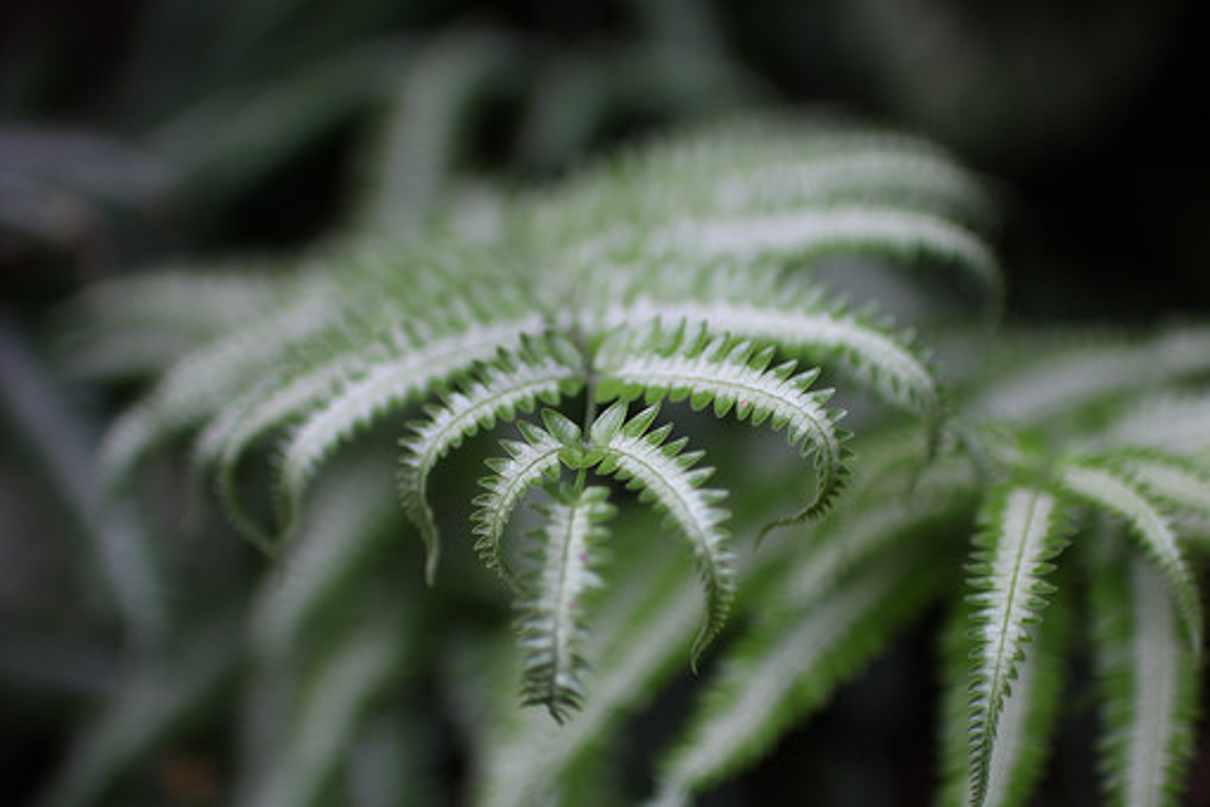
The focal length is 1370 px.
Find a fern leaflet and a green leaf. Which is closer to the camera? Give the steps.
Fern leaflet: at (672, 499), depth ≈ 29.6 cm
Green leaf: at (807, 340), depth ≈ 34.9 cm
Compare the depths: 29.6 < 34.9
Closer to the camera: fern leaflet
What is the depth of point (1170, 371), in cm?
44.8
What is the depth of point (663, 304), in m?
0.373
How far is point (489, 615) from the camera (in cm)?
49.3
